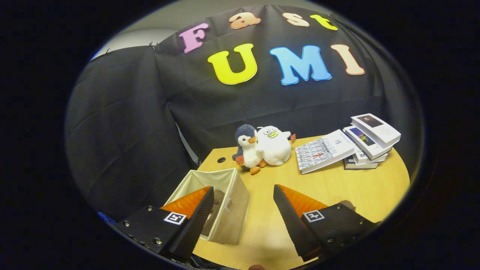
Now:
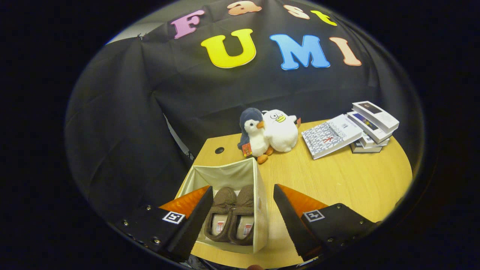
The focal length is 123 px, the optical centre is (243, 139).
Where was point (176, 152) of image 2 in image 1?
[185, 158]
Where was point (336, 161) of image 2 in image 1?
[325, 177]
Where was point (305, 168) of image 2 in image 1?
[293, 181]
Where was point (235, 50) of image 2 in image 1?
[238, 67]
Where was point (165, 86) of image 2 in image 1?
[177, 99]
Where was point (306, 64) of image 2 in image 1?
[306, 78]
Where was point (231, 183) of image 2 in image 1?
[220, 188]
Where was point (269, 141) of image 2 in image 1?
[261, 155]
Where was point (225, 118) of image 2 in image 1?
[230, 131]
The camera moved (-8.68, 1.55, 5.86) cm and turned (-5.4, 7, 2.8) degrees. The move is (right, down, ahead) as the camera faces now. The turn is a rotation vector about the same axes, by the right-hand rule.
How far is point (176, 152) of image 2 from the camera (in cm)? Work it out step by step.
In image 1: (185, 158)
Lens distortion: too large to triangulate
Depth ≈ 82.8 cm
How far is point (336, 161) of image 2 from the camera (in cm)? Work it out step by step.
In image 1: (325, 177)
Lens distortion: too large to triangulate
Depth ≈ 35.5 cm
